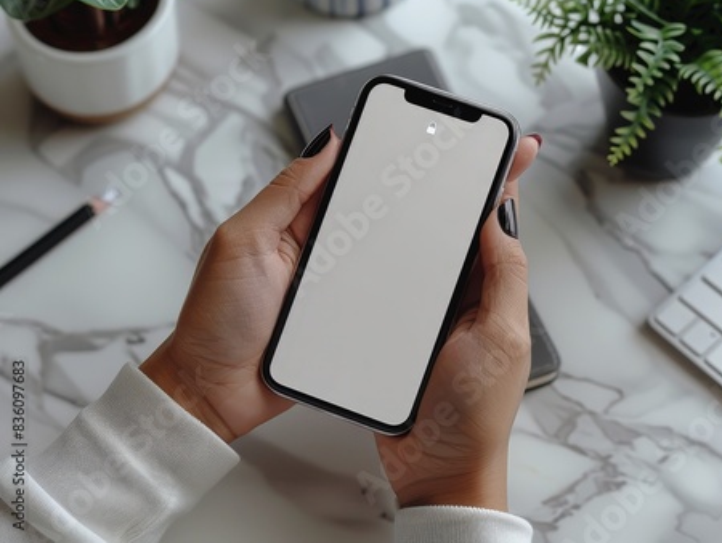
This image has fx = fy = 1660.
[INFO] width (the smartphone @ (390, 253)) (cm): 7.2
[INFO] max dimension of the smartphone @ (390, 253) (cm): 15.0
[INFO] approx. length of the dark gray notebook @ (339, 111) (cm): 18.1
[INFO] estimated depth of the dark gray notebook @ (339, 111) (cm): 81.3
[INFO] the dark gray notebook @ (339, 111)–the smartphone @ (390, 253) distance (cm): 10.2
